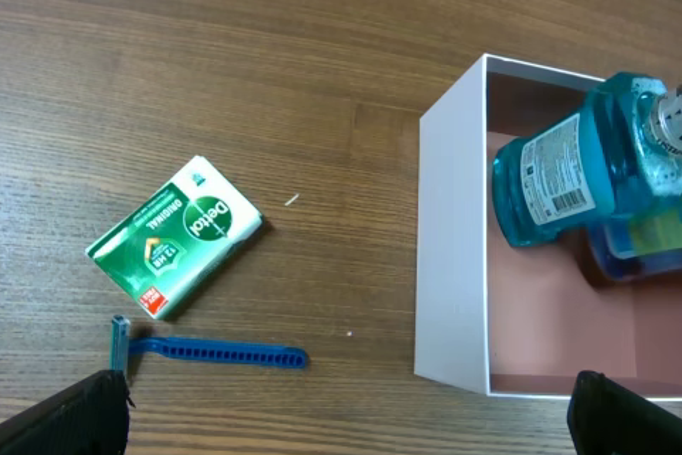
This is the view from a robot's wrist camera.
Q: Looking at this photo's reflection in a mirror, which side of the picture is the green soap carton @ <162, 250> on, right or left?
A: Right
Q: Suppose the green soap carton @ <162, 250> and a cup placed at the exact middle of the image trade positions. Which way does the cup travel, left or right?
A: Left
Q: Suppose the image is mirrored across its vertical midline. Is the blue mouthwash bottle @ <591, 172> then right or left of centre?
A: Left
